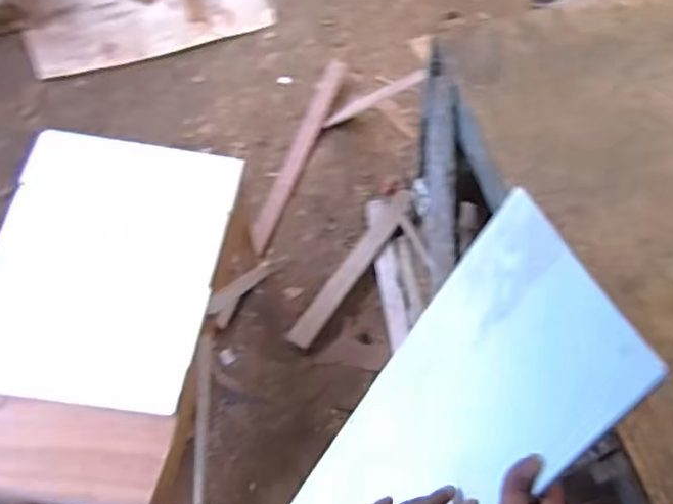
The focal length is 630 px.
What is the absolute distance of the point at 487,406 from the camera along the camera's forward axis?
1.980 feet

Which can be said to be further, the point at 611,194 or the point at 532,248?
the point at 611,194

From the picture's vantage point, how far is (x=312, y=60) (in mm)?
2303

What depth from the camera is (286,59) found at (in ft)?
7.586

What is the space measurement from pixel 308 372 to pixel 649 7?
111.6 cm

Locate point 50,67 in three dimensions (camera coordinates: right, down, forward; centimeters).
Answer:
(-90.6, -55.9, 229.4)

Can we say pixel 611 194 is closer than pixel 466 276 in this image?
No

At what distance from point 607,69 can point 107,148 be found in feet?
3.452

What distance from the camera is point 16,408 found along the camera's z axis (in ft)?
3.857

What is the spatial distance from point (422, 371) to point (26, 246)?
1006 millimetres

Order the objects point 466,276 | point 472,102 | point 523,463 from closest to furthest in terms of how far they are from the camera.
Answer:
point 523,463
point 466,276
point 472,102

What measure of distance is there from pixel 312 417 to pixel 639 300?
3.216ft

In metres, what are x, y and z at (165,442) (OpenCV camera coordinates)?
(-0.326, 0.372, 1.207)

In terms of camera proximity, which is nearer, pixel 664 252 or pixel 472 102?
pixel 664 252

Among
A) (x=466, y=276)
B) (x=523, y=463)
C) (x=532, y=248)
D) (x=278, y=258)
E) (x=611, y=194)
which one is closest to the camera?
(x=523, y=463)

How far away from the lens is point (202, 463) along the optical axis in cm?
139.3

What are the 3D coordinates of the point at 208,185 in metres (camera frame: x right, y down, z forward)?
(-0.282, -0.133, 1.520)

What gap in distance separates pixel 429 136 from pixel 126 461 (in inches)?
32.99

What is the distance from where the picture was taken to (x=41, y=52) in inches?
91.04

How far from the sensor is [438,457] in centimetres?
63.6

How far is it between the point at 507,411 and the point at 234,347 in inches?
50.91

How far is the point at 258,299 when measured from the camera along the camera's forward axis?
1.826m

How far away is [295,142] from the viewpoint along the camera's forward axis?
7.027 feet
